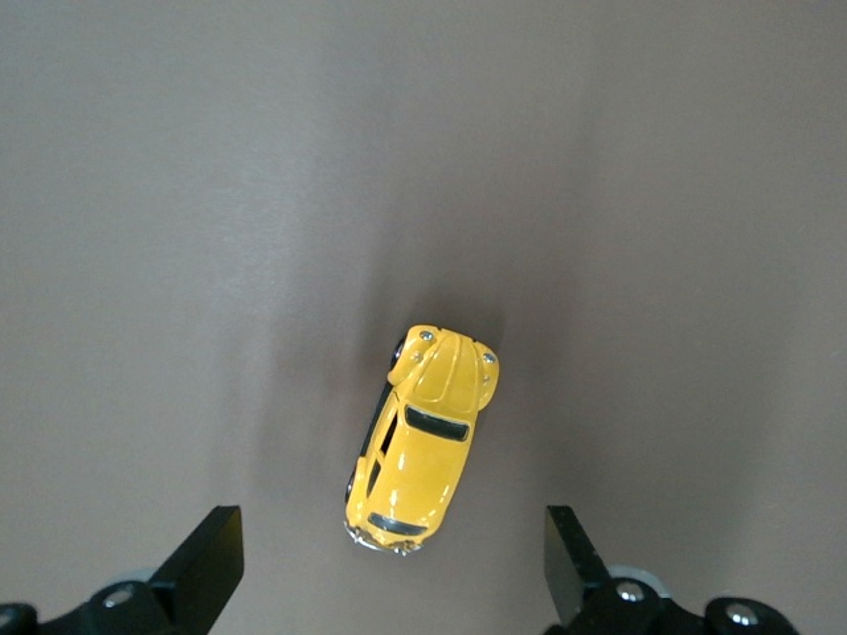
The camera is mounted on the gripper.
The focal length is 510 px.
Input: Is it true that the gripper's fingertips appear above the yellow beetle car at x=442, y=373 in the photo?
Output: no
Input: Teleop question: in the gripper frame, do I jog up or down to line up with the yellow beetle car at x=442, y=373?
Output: up
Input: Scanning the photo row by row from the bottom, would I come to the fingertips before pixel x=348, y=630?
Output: no
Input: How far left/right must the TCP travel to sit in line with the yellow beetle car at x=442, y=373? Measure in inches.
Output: 0.7 in right
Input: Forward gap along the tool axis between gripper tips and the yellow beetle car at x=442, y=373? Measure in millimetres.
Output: 65 mm
